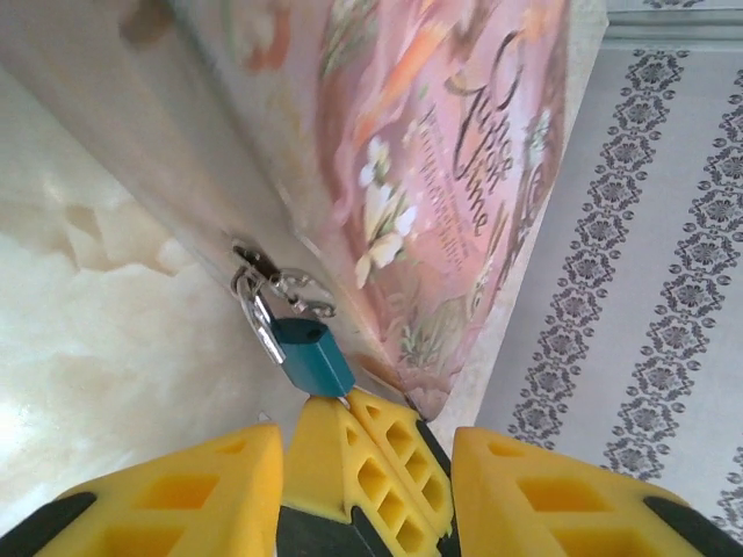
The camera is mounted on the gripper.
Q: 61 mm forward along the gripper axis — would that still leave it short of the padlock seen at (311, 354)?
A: No
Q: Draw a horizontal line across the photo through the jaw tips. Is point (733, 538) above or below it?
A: Below
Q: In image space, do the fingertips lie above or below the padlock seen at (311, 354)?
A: Below
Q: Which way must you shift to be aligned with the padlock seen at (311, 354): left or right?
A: Left
